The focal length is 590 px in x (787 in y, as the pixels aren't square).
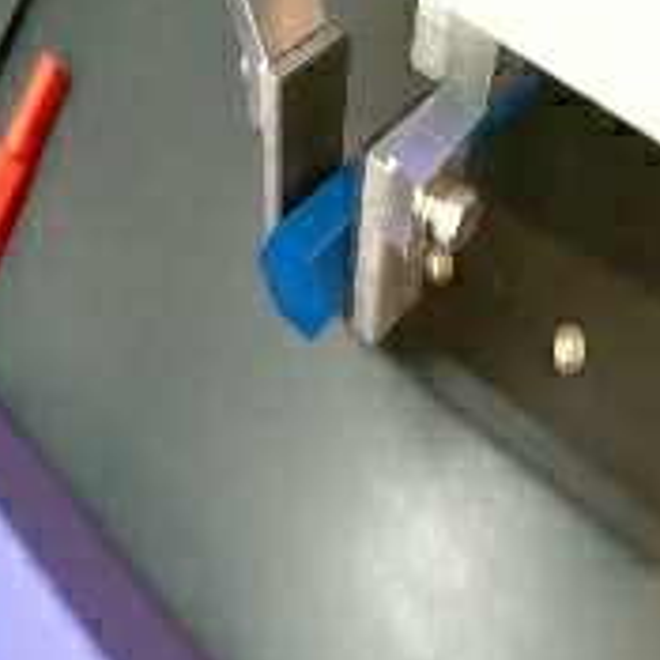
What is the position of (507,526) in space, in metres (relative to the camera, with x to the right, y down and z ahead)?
(0.062, 0.051, 0.205)

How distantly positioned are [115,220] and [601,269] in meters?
0.22

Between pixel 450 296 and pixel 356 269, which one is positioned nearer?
pixel 356 269

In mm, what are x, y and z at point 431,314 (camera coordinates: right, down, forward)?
(38, -4, 224)

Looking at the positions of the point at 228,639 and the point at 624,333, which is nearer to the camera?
the point at 624,333

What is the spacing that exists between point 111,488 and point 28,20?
0.754 ft

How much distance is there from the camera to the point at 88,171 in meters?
0.31

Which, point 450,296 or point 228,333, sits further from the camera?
point 228,333

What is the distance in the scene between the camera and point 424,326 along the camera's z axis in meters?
0.23

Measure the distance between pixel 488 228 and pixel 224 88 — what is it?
0.14 m

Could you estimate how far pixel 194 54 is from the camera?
30.1cm

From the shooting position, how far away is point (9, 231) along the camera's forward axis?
326mm

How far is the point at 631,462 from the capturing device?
190 mm

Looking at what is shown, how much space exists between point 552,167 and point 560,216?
1.4 cm

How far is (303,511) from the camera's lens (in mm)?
233

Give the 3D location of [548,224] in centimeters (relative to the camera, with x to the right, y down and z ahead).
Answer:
(7.7, -2.8, 21.5)

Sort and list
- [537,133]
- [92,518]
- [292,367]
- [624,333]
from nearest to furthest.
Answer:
[624,333] → [537,133] → [292,367] → [92,518]

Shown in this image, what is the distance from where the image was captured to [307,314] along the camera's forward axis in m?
0.15

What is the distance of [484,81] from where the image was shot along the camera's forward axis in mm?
105

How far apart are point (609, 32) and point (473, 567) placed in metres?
0.17

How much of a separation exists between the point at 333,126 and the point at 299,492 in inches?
4.73

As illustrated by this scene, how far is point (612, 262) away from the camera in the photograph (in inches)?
8.03

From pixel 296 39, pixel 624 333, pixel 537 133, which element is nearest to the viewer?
pixel 296 39
